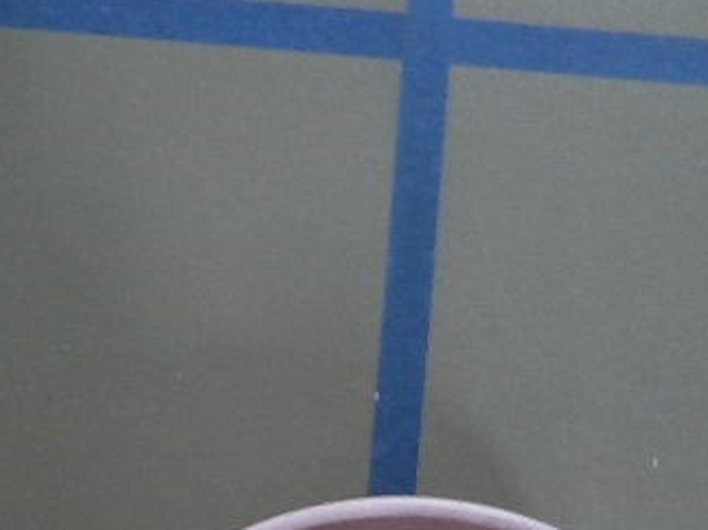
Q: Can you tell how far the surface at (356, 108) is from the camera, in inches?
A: 8.4 inches.
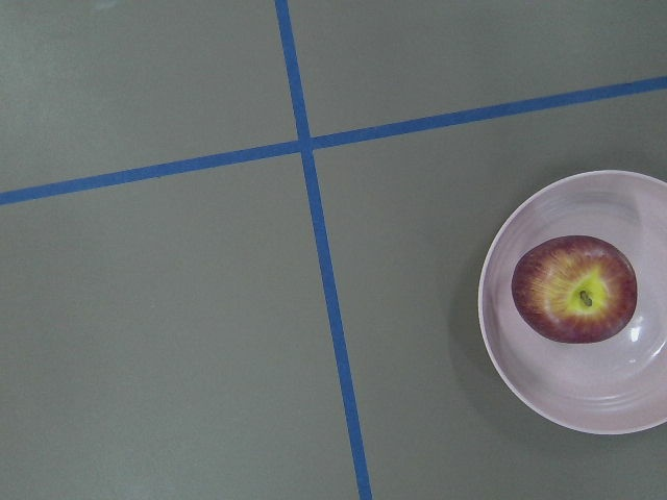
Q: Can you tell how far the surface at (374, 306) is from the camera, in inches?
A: 15.7 inches.
